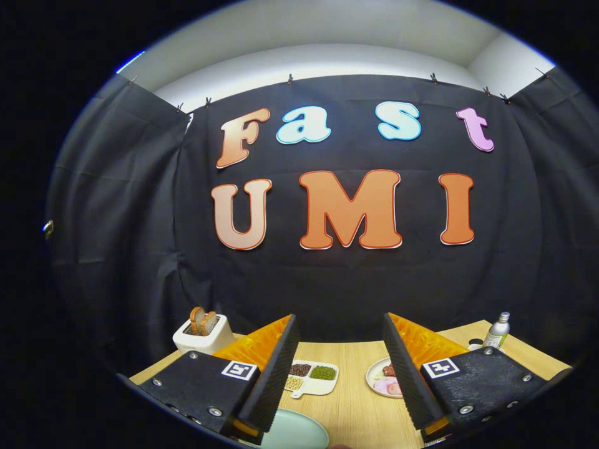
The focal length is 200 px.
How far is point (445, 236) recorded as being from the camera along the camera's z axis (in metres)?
0.588

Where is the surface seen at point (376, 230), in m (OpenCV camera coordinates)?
(0.257, 0.022, 0.651)

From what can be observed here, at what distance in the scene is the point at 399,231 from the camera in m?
0.635

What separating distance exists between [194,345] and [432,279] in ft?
2.587

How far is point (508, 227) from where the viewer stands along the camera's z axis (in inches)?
19.81

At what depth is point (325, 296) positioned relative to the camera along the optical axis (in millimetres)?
709

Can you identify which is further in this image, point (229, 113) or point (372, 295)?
point (229, 113)

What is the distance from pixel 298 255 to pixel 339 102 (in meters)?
0.718

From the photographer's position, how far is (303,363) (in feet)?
1.554

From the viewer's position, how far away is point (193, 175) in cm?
87.3

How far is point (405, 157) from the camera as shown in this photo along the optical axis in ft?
2.042

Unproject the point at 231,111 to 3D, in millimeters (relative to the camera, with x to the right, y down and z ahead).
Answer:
(-372, -639, 835)

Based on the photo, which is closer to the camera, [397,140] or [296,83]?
[397,140]

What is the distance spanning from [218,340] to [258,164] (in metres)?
0.702

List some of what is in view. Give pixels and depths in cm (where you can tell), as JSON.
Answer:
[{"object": "slim silver bottle", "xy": [498, 331], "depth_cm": 24.4}, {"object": "small white round plate", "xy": [382, 377], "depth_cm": 34.8}, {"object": "white divided tray", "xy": [312, 377], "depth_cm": 39.6}, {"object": "light wooden tabletop", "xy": [355, 408]}, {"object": "white toaster", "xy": [206, 342], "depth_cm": 37.1}, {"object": "pale blue-green round plate", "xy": [295, 432]}]

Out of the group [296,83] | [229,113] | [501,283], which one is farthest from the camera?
[229,113]

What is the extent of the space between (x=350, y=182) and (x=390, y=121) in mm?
335

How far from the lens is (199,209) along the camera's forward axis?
2.850 feet
